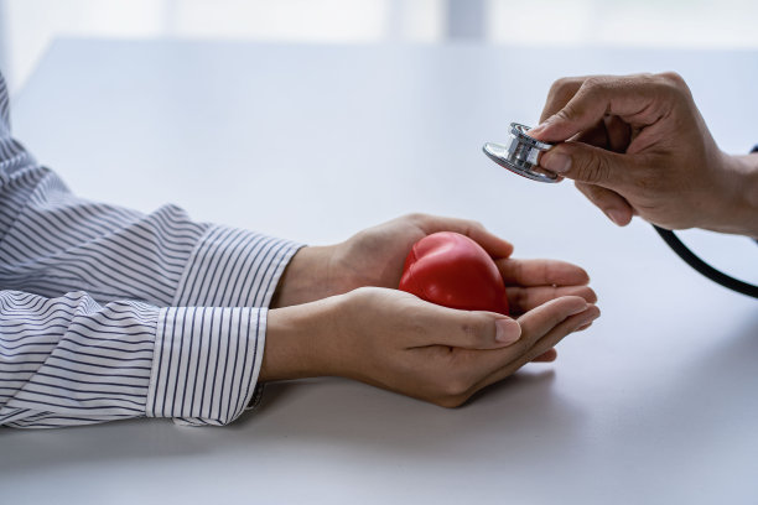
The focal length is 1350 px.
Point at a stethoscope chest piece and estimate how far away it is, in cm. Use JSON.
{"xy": [520, 154], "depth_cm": 76.4}
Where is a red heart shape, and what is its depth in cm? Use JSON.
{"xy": [453, 274], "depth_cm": 79.5}
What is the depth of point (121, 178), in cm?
108.8
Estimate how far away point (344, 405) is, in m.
0.783
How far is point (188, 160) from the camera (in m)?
1.121
